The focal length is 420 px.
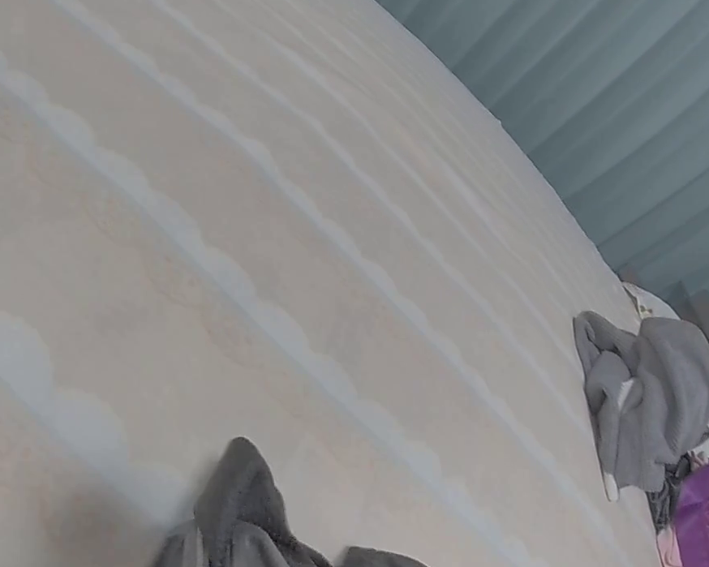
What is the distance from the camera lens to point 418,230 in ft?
0.947

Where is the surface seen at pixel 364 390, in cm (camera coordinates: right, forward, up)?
(0.5, 17.0, -4.3)

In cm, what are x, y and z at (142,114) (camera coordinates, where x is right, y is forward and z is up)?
(-8.9, 16.3, 7.7)

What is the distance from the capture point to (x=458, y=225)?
1.163 feet

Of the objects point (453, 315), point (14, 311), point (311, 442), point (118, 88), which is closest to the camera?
point (14, 311)

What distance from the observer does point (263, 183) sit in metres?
0.195

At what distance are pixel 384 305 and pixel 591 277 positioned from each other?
2.358 ft

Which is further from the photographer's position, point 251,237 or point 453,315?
point 453,315

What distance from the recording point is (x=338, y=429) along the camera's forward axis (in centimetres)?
15.0

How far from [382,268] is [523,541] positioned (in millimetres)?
164

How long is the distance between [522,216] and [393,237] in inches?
14.92

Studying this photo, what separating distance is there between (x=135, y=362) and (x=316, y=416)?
67mm

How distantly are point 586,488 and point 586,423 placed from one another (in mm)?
71

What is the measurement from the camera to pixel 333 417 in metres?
0.151

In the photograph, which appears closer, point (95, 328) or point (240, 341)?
point (95, 328)

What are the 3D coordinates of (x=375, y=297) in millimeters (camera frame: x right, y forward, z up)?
(10, 210, -7)

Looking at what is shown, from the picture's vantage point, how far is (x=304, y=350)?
15.8 centimetres

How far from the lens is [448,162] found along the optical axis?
44.0cm

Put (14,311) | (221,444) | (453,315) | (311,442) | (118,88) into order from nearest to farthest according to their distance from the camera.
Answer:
(14,311) → (221,444) → (311,442) → (118,88) → (453,315)

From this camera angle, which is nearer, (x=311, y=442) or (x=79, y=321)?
(x=79, y=321)

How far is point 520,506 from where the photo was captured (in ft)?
0.711

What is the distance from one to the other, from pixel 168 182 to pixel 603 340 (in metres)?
0.482

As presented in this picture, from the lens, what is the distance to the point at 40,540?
6.6 cm
